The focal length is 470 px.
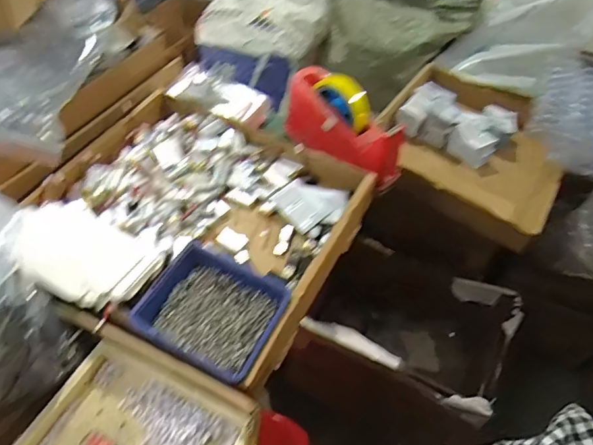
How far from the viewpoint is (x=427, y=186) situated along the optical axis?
2.839 ft

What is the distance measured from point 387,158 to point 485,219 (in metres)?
0.305

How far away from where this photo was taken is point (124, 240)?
56.8cm

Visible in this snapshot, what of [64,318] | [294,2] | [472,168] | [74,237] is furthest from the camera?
[294,2]

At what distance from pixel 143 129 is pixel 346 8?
94.6 cm

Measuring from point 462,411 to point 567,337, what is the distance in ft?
1.496

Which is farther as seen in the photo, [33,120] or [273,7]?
[273,7]

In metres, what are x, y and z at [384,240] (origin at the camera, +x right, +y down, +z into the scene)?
(0.210, 0.044, 1.119)

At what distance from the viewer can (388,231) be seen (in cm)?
109.8

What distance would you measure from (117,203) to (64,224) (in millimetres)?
69

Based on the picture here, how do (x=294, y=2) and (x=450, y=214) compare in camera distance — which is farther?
(x=294, y=2)

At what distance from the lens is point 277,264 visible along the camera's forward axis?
624 mm

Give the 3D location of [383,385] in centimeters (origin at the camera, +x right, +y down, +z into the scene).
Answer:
(22.1, 41.2, 118.9)

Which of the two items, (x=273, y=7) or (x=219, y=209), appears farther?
(x=273, y=7)

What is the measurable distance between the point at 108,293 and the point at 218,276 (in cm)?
12.3

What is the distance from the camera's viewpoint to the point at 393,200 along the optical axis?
103.6 centimetres

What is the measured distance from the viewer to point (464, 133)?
97.3 centimetres

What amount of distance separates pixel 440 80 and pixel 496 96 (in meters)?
0.150

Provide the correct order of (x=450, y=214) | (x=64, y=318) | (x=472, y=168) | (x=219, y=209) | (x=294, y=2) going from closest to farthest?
1. (x=64, y=318)
2. (x=219, y=209)
3. (x=450, y=214)
4. (x=472, y=168)
5. (x=294, y=2)

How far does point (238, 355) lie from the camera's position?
0.507 m

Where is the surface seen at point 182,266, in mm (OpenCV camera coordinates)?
(-136, 52, 563)

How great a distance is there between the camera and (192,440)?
18.61 inches

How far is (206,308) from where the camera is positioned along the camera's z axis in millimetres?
541
